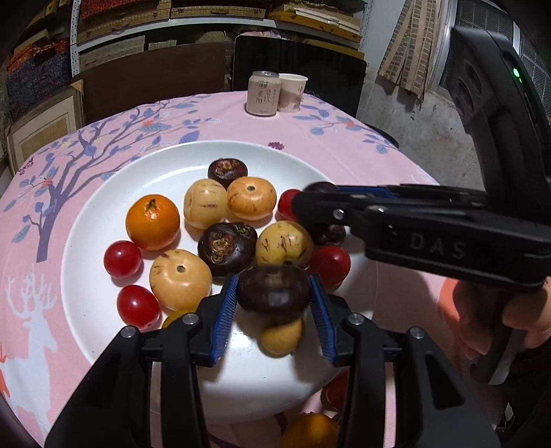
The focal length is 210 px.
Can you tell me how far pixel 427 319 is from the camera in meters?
0.150

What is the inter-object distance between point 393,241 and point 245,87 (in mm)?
1241

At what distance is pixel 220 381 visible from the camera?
4.00 inches

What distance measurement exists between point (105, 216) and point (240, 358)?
0.169m

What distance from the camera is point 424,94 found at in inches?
35.81

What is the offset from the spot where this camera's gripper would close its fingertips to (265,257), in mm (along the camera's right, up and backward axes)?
(-5, 15, -9)

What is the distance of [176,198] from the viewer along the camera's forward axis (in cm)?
19.7

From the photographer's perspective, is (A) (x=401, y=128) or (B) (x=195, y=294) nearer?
(B) (x=195, y=294)

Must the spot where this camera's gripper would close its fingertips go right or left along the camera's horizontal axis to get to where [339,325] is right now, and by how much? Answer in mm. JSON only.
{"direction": "right", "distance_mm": 27}

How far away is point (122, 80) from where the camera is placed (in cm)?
69.0

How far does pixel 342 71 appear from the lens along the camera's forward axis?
1130 millimetres

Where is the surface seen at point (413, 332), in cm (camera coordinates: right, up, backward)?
(5.6, -4.1, -6.2)

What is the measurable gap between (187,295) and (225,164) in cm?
13.9

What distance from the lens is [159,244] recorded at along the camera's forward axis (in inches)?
5.63

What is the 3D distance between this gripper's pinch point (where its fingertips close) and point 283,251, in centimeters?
2.1

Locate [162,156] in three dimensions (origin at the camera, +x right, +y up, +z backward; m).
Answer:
(-0.122, 0.078, -0.202)

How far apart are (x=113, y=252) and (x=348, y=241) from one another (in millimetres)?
185

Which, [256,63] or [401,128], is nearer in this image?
[256,63]

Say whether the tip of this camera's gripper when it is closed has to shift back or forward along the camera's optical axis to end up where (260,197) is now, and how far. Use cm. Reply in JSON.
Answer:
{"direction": "forward", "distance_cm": 4.3}

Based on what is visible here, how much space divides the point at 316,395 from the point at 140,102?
1.300 metres

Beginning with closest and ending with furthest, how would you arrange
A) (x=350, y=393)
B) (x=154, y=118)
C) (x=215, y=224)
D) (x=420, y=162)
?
(x=350, y=393) → (x=215, y=224) → (x=154, y=118) → (x=420, y=162)

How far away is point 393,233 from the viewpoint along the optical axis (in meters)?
0.073

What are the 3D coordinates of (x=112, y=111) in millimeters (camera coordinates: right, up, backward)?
(-861, 620, -767)

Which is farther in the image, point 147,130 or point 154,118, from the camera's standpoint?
point 154,118

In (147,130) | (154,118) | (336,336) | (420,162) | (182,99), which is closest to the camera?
(336,336)

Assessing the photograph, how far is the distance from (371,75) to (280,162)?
5.433 feet

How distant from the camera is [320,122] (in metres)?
0.399
